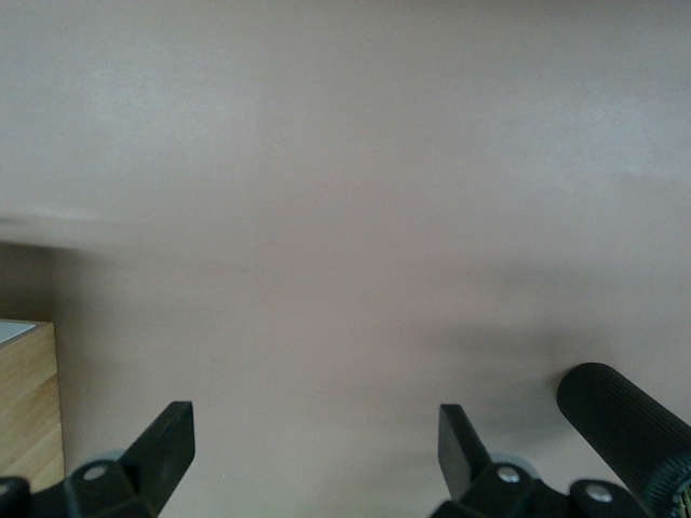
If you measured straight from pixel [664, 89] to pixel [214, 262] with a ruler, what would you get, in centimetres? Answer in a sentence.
Taking depth into account, pixel [664, 89] and pixel [214, 262] are 59.5 cm apart.
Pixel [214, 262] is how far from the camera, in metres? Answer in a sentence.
Pixel [214, 262] is at a depth of 0.544 m.
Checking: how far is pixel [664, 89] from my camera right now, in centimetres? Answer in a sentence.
Pixel [664, 89] lies at roughly 49.8 cm from the camera.
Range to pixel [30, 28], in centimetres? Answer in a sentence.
Measured from the camera, pixel [30, 28] is 48.3 cm away.
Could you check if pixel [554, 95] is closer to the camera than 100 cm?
yes
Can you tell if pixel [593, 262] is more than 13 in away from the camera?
yes
